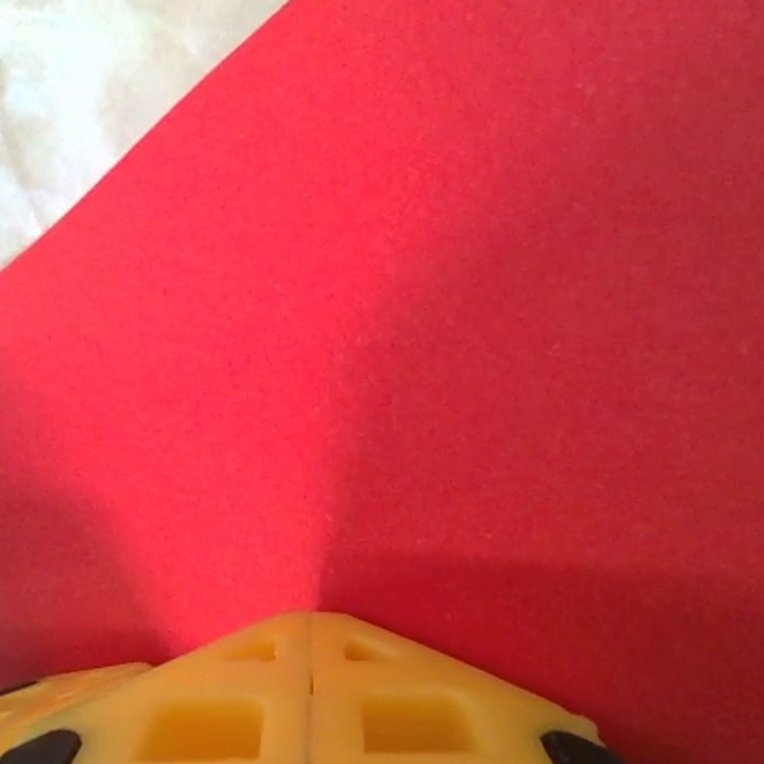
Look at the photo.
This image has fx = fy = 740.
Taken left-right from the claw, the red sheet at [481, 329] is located 15 mm to the right.
